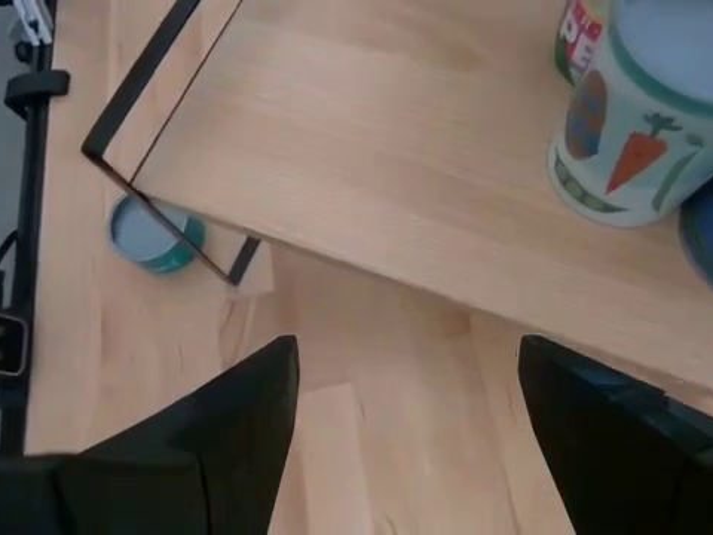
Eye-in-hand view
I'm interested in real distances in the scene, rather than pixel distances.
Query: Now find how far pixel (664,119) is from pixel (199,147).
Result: roughly 20cm
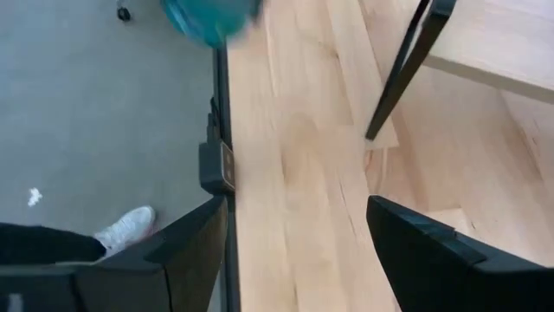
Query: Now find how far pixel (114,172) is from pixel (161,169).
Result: roughly 22cm
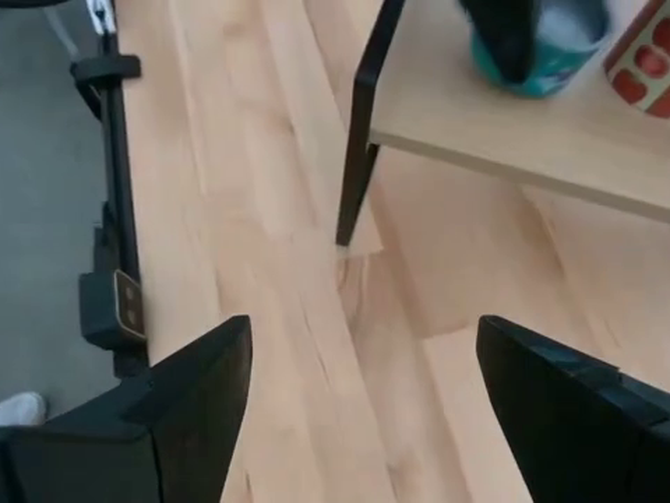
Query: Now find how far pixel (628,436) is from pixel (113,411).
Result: roughly 7cm
